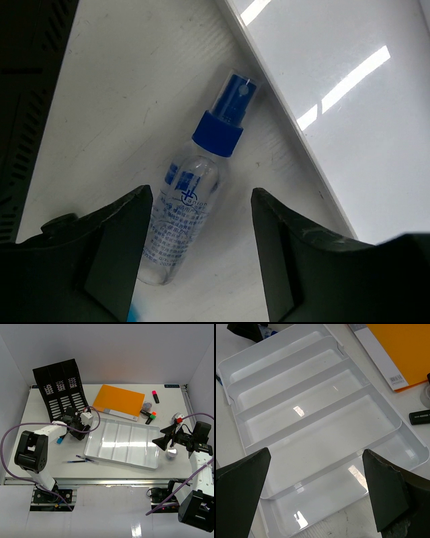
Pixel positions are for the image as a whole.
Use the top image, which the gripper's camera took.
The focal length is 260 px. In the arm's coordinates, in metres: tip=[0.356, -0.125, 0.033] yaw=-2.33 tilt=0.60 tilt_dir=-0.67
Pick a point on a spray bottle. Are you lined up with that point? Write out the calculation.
Spray bottle: pixel (186, 208)
Spot straight below the gripper: (200, 193)
Offset right in the image ≈ -0.006 m
Offset up in the image ≈ -0.003 m
Image right, in the arm's axes = (cos(yaw), sin(yaw)) = (cos(-2.33), sin(-2.33)) = (-0.688, -0.725)
Image up, in the arm's axes = (-sin(yaw), cos(yaw)) = (0.725, -0.688)
Move = offset right * image right + offset up * image up = -0.006 * (-0.688, -0.725) + (-0.003) * (0.725, -0.688) = (0.002, 0.006) m
New position = tip + move = (0.356, -0.125) + (0.002, 0.006) = (0.358, -0.119) m
Distance to move = sqrt(0.002^2 + 0.006^2) = 0.006 m
Lined up (within 0.02 m)? 0.006 < 0.02, so yes
